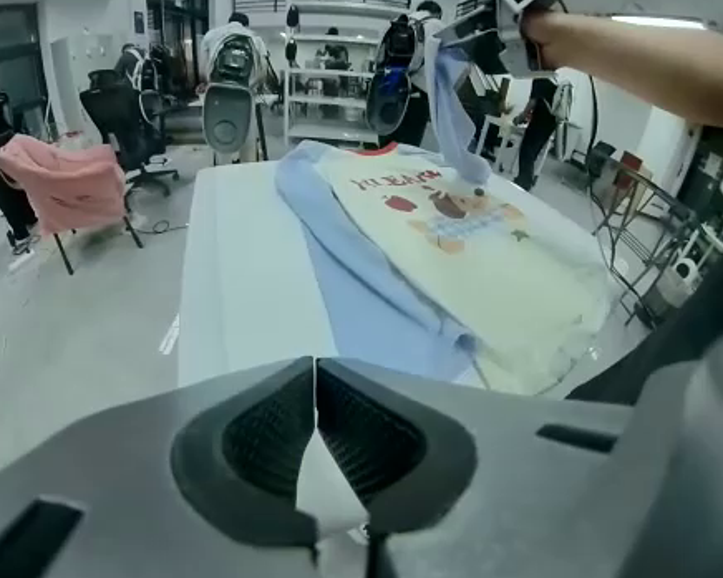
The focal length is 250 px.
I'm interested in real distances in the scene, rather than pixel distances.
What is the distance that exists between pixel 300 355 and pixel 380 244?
0.571 feet

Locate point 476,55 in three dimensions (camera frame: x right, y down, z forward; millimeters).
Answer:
(185, -316, 255)

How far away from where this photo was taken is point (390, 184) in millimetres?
478

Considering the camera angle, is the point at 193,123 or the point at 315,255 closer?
the point at 315,255

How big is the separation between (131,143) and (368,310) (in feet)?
7.166

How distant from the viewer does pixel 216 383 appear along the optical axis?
0.077m

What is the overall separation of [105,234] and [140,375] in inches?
46.75

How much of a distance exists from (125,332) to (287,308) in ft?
4.074

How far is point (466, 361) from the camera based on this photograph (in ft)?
0.766

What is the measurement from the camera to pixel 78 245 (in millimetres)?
1032

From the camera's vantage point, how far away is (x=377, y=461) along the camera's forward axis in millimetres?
84

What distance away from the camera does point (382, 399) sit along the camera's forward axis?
7.8 centimetres

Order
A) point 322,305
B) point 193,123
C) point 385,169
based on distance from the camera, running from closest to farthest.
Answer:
point 322,305, point 385,169, point 193,123

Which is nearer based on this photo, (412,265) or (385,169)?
(412,265)

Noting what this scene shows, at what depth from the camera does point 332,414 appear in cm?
10.0

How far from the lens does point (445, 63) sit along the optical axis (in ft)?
0.927

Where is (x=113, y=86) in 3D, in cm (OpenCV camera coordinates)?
(-159.1, -127.5, 77.3)
